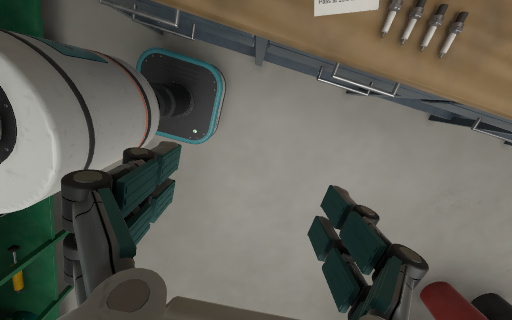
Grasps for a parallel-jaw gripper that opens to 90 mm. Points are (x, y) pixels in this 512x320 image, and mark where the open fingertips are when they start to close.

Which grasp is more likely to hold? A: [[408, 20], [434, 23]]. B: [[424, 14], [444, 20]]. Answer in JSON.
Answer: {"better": "B", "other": "finger_hits_object"}

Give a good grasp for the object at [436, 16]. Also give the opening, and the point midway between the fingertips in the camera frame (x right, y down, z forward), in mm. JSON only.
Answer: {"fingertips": [[420, 27], [441, 30]], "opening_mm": 44, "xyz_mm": [355, -266, 404]}

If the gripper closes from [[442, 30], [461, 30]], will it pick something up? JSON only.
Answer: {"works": true}

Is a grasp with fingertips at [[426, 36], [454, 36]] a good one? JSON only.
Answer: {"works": false, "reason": "finger_hits_object"}

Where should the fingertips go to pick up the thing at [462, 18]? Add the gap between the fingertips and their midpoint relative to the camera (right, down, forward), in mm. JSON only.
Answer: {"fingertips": [[440, 34], [459, 37]], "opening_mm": 43, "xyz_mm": [398, -254, 408]}

